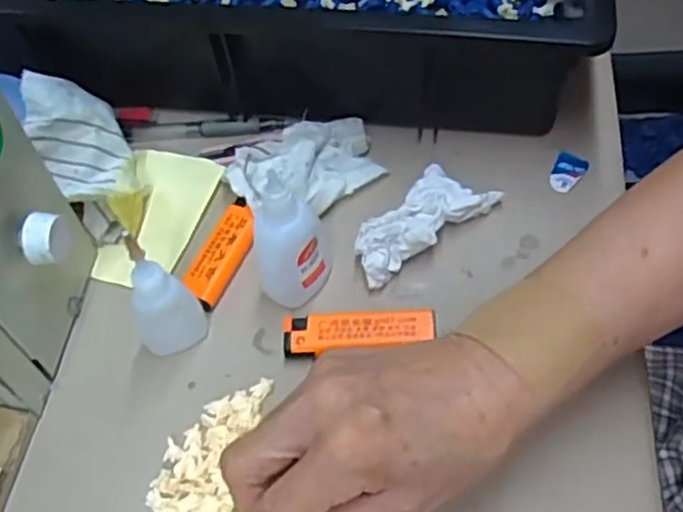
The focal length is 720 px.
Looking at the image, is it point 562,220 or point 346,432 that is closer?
point 346,432

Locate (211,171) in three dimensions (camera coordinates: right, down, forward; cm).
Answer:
(-8.3, -5.4, 45.7)

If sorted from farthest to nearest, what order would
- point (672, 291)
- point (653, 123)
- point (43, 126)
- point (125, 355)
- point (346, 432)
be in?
point (653, 123) > point (43, 126) > point (125, 355) > point (672, 291) > point (346, 432)

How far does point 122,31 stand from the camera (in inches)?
17.27

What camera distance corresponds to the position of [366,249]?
40.2 cm

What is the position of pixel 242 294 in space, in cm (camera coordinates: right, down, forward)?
(-5.6, 2.2, 40.8)

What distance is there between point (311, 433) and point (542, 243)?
202 mm

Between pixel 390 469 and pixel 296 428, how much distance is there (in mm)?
40

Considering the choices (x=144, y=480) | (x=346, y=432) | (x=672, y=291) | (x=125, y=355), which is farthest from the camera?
(x=125, y=355)

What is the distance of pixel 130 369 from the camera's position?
0.392 m

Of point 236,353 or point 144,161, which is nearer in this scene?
point 236,353

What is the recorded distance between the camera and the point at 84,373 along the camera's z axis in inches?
15.52

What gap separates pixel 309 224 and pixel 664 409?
26.0 cm

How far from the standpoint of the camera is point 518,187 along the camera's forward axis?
44.0 centimetres

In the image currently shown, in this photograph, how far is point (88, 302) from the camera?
419 millimetres

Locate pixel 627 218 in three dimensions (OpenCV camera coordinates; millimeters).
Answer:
(133, -17, 333)

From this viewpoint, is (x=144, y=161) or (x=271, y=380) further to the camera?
(x=144, y=161)

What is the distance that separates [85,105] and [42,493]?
23.8 cm

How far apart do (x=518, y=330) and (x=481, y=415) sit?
45mm

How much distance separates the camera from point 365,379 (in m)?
0.288

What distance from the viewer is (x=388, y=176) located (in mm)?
452

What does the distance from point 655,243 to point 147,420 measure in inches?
10.39

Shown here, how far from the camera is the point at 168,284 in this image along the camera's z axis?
0.363 m
